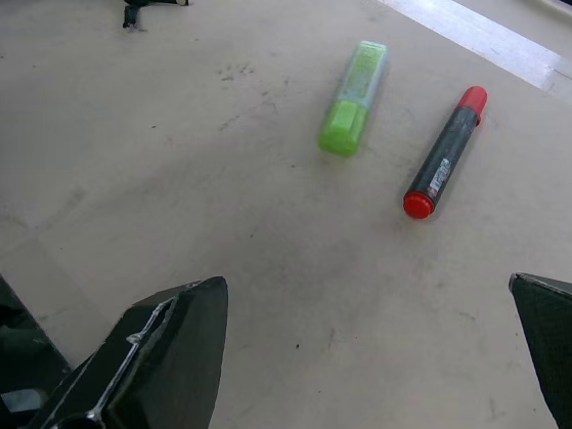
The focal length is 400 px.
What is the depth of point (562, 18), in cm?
30.7
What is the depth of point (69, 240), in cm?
19.0
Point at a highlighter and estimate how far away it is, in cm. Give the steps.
Position in the image: (353, 97)
Endpoints: (337, 92), (373, 104)
Apparent span = √((373 − 337)² + (104 − 92)²) = 38 px
Physical span ≈ 2.2 cm
Depth = focal length × physical span ÷ apparent span = 400 × 2.2 ÷ 38 = 23.2 cm
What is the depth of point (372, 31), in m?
0.276
